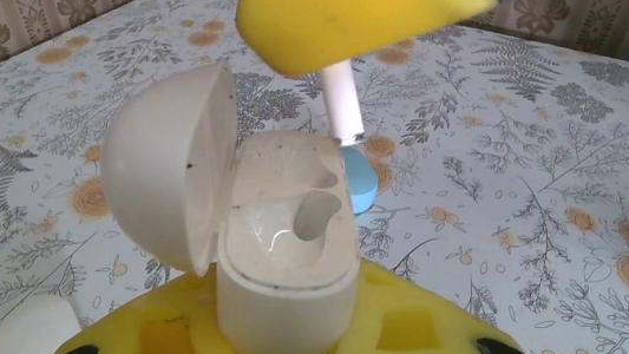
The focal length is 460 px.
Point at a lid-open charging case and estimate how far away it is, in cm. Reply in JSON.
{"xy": [267, 209], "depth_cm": 7.0}
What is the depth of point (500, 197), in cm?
36.7
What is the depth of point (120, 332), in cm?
6.4
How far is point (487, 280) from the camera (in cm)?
30.5
